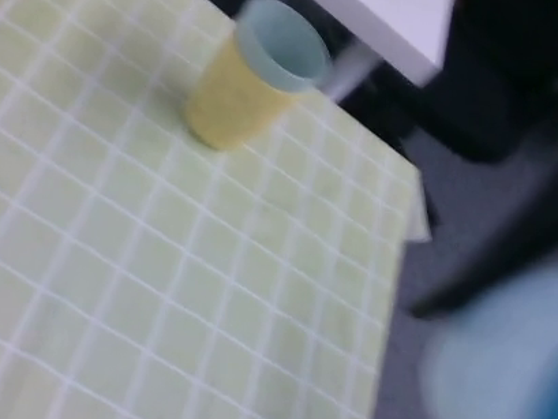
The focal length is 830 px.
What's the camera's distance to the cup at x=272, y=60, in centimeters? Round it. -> 63 centimeters
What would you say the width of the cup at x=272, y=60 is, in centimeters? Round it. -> 7 centimeters
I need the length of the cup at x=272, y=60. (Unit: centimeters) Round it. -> 13 centimeters
